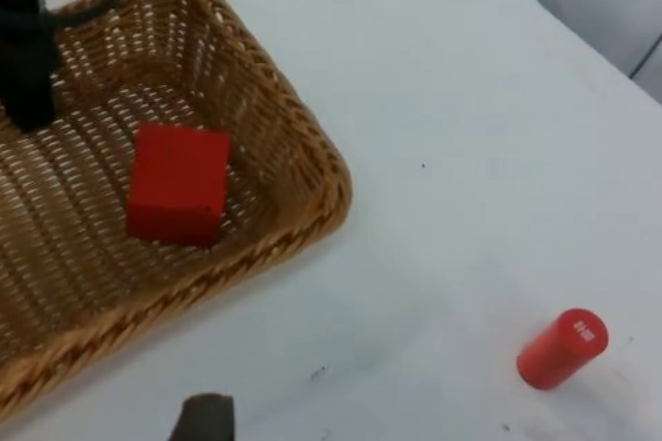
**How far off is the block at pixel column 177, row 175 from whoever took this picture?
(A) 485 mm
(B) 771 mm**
(A) 485 mm

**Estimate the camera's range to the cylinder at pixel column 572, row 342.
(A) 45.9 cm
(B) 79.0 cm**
(A) 45.9 cm

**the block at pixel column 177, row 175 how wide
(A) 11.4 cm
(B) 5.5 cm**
(B) 5.5 cm

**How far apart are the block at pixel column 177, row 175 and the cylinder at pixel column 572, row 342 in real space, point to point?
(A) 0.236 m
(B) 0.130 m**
(A) 0.236 m

